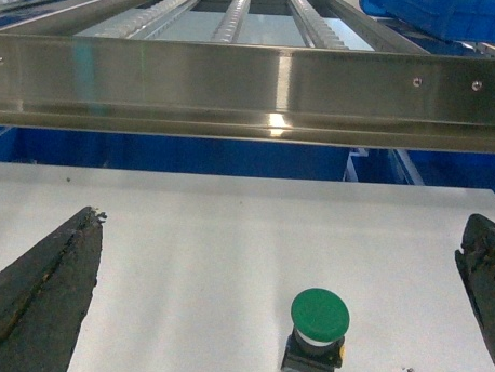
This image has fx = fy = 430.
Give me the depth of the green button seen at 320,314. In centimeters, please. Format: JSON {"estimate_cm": 27.9}
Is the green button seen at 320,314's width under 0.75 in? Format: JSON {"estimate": false}
